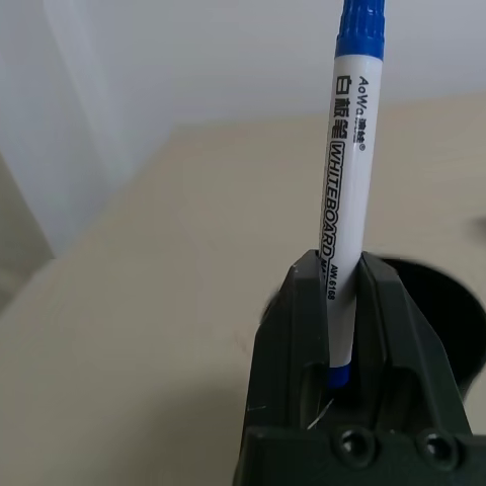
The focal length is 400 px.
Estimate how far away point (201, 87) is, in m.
0.947
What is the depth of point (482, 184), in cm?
50.4
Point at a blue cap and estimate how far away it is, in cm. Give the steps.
Position in the image: (360, 30)
Edge pixels: (340, 27), (383, 29)
Span in pixels = sqrt((383 - 340)^2 + (29 - 27)^2) = 43 px
True span: about 1.2 cm
Depth = focal length * true span / span in pixels = 400 * 1.2 / 43 = 11.2 cm
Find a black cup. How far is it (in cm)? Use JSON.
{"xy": [455, 324], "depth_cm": 15.5}
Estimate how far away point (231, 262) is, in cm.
42.0
